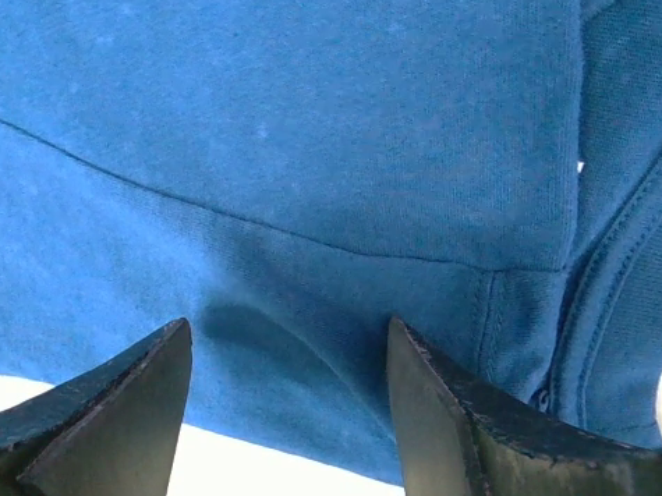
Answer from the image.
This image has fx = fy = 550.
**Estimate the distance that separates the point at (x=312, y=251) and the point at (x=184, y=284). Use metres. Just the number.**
0.040

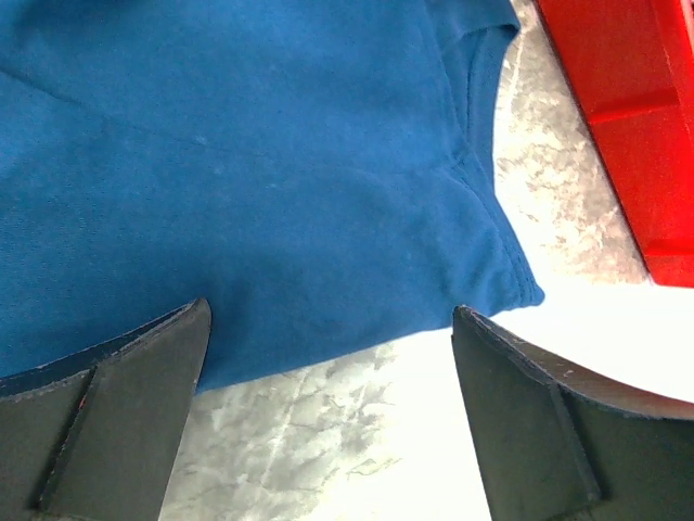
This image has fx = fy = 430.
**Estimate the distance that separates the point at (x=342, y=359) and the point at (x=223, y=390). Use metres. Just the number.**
0.055

